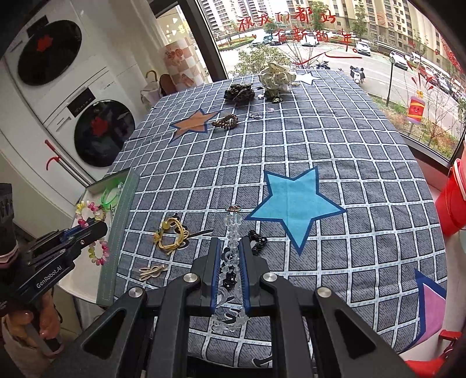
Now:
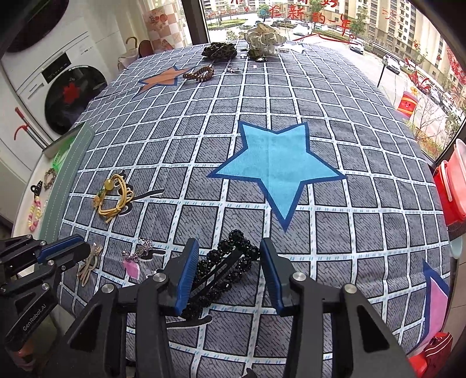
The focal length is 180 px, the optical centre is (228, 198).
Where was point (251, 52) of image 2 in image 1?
[267, 93]
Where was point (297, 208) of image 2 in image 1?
[308, 238]
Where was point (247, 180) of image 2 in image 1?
[272, 220]
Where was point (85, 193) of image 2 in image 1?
[142, 230]
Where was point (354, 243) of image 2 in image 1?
[350, 261]
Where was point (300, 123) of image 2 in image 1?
[311, 167]
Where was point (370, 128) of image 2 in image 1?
[371, 160]
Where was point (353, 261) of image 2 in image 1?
[349, 274]
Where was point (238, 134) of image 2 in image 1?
[264, 183]
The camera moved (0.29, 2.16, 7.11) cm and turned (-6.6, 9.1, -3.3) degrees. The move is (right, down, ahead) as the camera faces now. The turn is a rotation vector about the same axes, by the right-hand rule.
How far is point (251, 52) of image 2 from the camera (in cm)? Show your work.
In image 1: (267, 93)
Lens distortion: too large to triangulate
Depth by eye ~ 30.1 cm
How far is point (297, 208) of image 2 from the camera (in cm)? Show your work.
In image 1: (308, 238)
Lens distortion: too large to triangulate
Depth by eye ~ 14.5 cm
